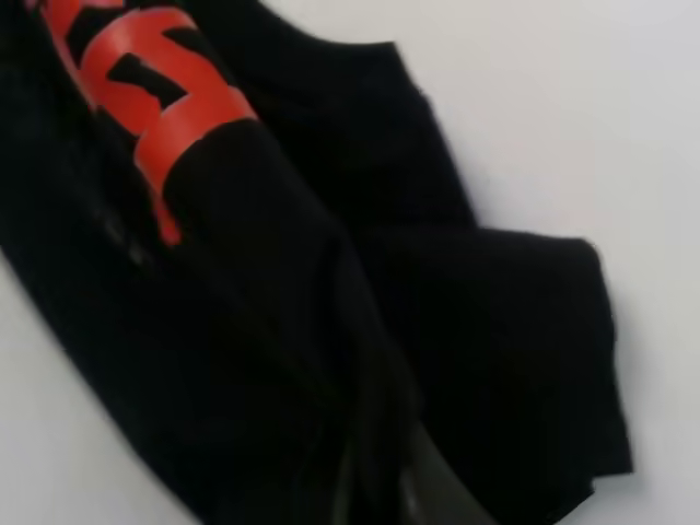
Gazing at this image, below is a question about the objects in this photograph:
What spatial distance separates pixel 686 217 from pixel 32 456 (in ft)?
0.817

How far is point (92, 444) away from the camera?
0.243 m

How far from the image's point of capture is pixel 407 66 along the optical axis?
23.9cm

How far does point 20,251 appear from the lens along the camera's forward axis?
9.66 inches

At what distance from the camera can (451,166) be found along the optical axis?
0.774 ft

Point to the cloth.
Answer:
[328, 306]

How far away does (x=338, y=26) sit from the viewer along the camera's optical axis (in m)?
0.241

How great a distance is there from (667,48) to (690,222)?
62 mm

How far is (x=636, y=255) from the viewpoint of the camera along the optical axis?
232 millimetres

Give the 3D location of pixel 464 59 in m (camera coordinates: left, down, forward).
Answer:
(-0.042, -0.075, 0.238)

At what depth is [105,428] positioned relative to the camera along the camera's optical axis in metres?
0.242

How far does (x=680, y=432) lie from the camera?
8.95 inches

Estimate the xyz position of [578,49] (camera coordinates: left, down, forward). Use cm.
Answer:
(-8.1, -7.7, 23.5)

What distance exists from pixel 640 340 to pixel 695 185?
5.7 centimetres

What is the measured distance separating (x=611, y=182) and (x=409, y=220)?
72 millimetres
